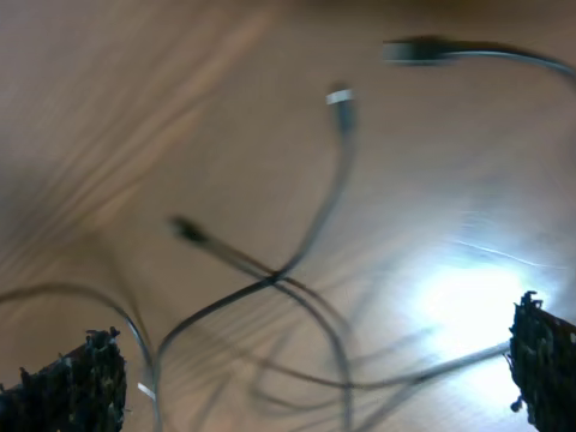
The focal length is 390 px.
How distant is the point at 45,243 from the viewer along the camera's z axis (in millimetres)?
408

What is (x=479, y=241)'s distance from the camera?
25.9 centimetres

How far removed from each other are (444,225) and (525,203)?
5.1cm

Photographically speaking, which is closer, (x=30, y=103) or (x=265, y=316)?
(x=265, y=316)

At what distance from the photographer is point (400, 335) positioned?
0.971ft

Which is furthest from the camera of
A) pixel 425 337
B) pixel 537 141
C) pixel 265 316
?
pixel 265 316

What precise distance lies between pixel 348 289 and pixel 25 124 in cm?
33.9

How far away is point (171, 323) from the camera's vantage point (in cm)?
37.5

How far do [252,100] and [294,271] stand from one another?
137 millimetres

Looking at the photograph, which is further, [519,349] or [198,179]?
[198,179]

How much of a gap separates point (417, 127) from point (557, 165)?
0.088 metres

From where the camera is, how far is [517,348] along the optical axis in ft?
0.272

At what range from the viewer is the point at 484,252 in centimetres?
26.0

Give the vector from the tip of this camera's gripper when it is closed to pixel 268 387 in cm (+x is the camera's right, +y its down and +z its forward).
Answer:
(-2.1, 12.0, 25.8)

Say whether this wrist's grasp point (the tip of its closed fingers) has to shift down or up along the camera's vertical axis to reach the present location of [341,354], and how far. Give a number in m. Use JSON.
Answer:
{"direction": "down", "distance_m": 0.079}

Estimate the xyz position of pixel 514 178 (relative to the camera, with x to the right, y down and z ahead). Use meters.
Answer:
(0.145, -0.024, 0.242)

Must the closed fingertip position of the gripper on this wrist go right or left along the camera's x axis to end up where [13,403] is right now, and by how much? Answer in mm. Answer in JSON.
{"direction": "left", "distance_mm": 48}

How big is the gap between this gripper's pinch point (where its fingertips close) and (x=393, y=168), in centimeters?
19.8

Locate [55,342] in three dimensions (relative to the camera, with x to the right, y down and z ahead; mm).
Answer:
(-259, 141, 442)

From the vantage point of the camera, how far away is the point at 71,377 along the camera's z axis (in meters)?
0.078

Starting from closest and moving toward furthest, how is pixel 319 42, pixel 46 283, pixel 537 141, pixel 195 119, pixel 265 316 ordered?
pixel 537 141, pixel 319 42, pixel 195 119, pixel 265 316, pixel 46 283

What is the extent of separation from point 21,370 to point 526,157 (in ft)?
1.883

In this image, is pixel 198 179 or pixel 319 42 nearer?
pixel 319 42

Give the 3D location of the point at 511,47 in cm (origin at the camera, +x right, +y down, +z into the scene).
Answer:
(13.4, -10.1, 22.5)

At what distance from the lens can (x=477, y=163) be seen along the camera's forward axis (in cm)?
24.8

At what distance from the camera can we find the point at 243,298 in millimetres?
338

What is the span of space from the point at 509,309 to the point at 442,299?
44 millimetres
